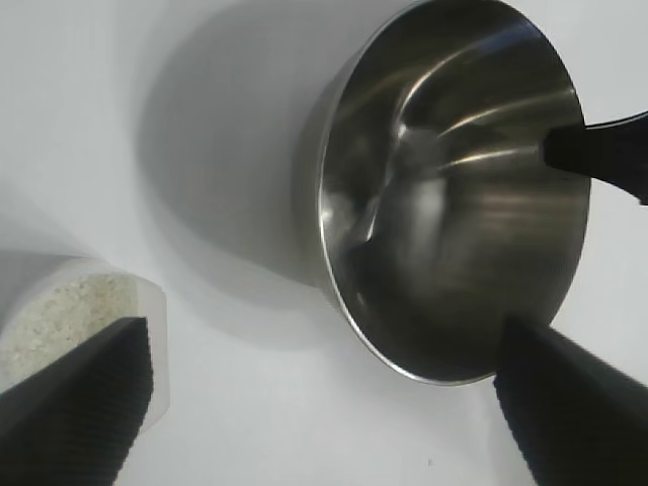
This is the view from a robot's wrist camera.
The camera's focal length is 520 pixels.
Depth-wise, of the spot at pixel column 14, row 147 and the spot at pixel column 292, row 56, the nearer is the spot at pixel column 14, row 147.
distance from the spot at pixel column 14, row 147 to the spot at pixel column 398, row 274 is roughly 23.1 centimeters
Looking through the camera, the spot at pixel column 404, row 246 is about 35.2 centimeters away.
For the spot at pixel column 117, row 140 versus the spot at pixel column 420, row 229, closer to the camera is the spot at pixel column 117, row 140.
In this image, the depth of the spot at pixel column 398, row 274 is roughly 34.8 centimeters.
The real-world distance between the spot at pixel column 117, row 140 and the spot at pixel column 420, row 229 is approximately 19.5 centimeters.
